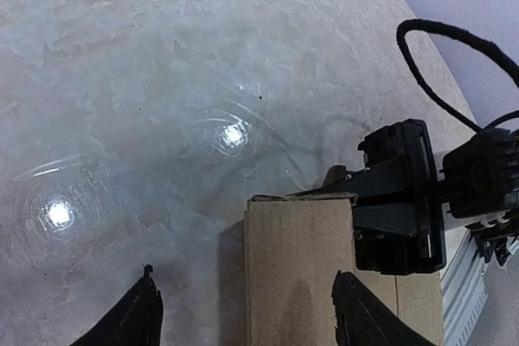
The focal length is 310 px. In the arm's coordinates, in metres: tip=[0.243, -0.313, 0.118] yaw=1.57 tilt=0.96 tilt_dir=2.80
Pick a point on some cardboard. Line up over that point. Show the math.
Cardboard: at (298, 239)
Going straight down, the gripper lands at: (173, 278)
Error right in the picture ≈ 0.035 m
Error up in the picture ≈ 0.019 m
Picture right, in the arm's axes = (cos(yaw), sin(yaw)) = (cos(1.57), sin(1.57)) = (0.001, 1.000)
Picture up, in the arm's axes = (-sin(yaw), cos(yaw)) = (-1.000, 0.001)
Move = error right × picture right + error up × picture up = 0.035 × (0.001, 1.000) + 0.019 × (-1.000, 0.001) = (-0.019, 0.035) m
New position = tip + move = (0.243, -0.313) + (-0.019, 0.035) = (0.224, -0.278) m
Distance to move = √((-0.019)² + 0.035²) = 0.040 m
Lined up to begin with (within 0.02 m)? 0.040 ≥ 0.02, so no
